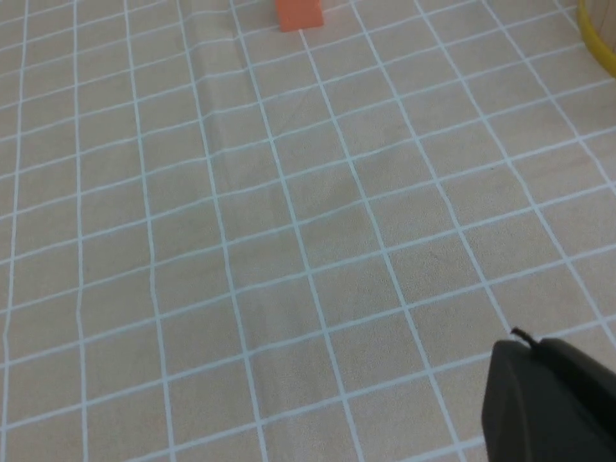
(1) At what distance from the camera does the spot at pixel 149,124 appear? Tell me briefly.
Solution: The camera is separated from the spot at pixel 149,124 by 44.6 centimeters.
(2) At what distance from the camera does the spot at pixel 72,361 appear? Tell me briefly.
Solution: The camera is separated from the spot at pixel 72,361 by 34.7 centimeters.
(3) At what distance from the camera does the spot at pixel 334,179 appear? Tell me briefly.
Solution: The camera is separated from the spot at pixel 334,179 by 39.1 centimeters.
(4) At what distance from the camera does the spot at pixel 190,368 appear? Tell me briefly.
Solution: The camera is separated from the spot at pixel 190,368 by 33.3 centimeters.
(5) At what distance from the camera does the spot at pixel 169,295 appear? Tell me briefly.
Solution: The camera is separated from the spot at pixel 169,295 by 36.1 centimeters.
